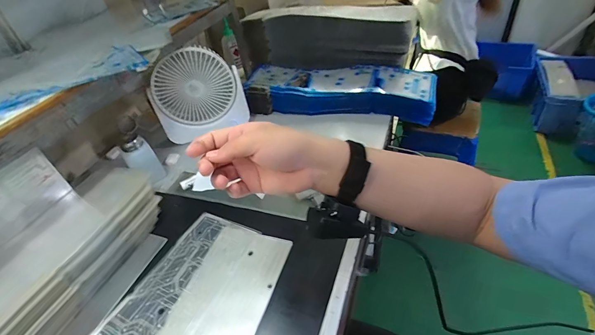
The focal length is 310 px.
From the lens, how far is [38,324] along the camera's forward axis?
38.4 centimetres

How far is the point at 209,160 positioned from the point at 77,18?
615 mm

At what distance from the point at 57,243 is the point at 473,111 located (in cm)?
154.4

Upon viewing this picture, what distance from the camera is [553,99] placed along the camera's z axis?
2107 mm

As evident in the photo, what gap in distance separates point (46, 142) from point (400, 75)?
78.9cm

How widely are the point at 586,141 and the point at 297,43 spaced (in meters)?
1.975

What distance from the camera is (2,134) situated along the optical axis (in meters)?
0.336

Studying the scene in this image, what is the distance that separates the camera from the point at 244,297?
1.353 ft

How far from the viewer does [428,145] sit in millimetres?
1363

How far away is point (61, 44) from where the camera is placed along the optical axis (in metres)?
0.645

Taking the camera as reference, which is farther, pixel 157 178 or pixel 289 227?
pixel 157 178

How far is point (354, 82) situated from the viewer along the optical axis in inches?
29.33

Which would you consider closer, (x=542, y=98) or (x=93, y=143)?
(x=93, y=143)

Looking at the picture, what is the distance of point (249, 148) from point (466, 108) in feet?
4.419

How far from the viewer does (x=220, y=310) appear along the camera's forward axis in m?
0.403

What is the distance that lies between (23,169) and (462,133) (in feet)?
5.098

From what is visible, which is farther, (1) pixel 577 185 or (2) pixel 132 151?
(2) pixel 132 151

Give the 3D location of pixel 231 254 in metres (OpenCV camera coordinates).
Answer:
(-0.101, 0.133, 0.469)

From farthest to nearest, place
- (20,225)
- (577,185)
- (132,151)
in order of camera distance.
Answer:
(132,151)
(20,225)
(577,185)

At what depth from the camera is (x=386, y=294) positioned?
1.873 feet

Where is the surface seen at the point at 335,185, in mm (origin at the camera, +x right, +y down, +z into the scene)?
(42, 20, 338)

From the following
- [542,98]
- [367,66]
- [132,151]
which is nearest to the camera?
[132,151]

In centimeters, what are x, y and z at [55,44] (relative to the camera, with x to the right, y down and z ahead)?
(-50.2, -25.4, 63.4)
